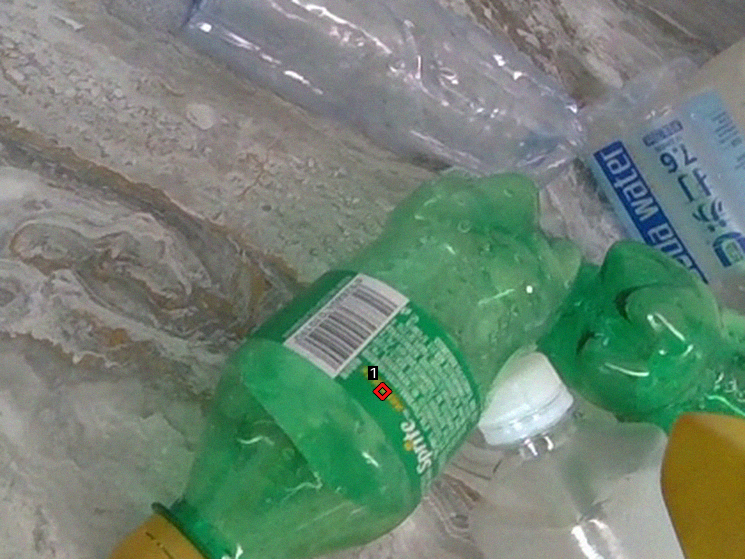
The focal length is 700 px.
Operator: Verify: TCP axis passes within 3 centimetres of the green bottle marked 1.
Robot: nope
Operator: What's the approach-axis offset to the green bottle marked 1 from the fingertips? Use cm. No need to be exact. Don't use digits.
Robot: six centimetres
